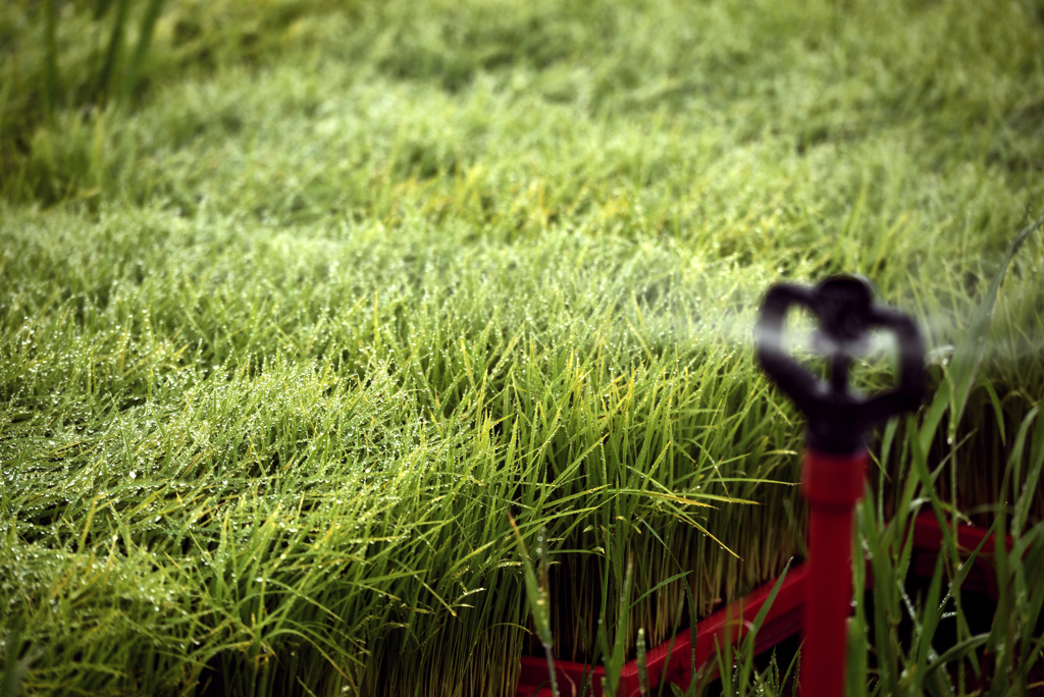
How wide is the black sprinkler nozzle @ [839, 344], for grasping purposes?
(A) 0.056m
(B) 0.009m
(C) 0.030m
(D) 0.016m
(A) 0.056m
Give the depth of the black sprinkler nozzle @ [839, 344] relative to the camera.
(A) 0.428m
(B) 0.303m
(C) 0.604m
(A) 0.428m
